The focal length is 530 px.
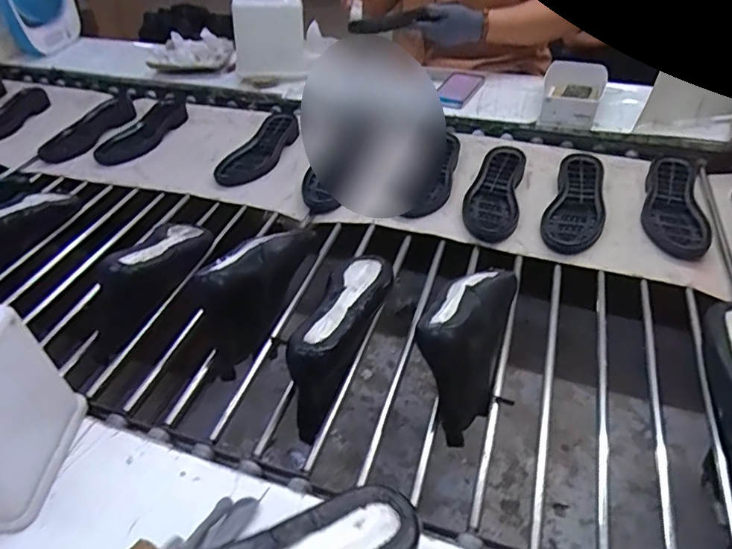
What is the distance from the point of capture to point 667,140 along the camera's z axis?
3.394ft

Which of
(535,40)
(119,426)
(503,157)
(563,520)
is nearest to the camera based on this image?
(119,426)

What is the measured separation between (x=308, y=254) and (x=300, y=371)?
27.1 centimetres

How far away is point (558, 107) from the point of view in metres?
1.042

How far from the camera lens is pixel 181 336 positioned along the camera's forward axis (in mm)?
717

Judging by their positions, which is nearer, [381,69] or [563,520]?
[563,520]

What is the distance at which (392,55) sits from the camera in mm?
1167

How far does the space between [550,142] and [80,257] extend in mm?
895

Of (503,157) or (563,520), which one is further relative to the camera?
(503,157)

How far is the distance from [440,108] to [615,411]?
69.4 centimetres

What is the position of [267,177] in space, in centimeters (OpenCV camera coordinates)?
(-18.7, -18.3, 101.0)

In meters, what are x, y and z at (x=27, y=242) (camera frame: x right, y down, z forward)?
(-0.570, -0.055, 0.897)

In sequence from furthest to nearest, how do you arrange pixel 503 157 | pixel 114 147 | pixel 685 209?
pixel 114 147, pixel 503 157, pixel 685 209

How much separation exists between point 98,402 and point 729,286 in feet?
2.753

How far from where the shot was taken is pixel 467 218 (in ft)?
2.860

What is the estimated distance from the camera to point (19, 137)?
4.283 feet

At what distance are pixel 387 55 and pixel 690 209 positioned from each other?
682 mm

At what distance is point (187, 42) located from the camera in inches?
56.80

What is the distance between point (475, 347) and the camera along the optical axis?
1.998 feet

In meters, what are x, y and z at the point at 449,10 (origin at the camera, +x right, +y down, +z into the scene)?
(0.179, -0.569, 1.146)

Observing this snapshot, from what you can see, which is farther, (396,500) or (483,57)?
(483,57)

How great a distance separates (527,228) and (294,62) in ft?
2.494

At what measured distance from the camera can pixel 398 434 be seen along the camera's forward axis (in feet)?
2.519
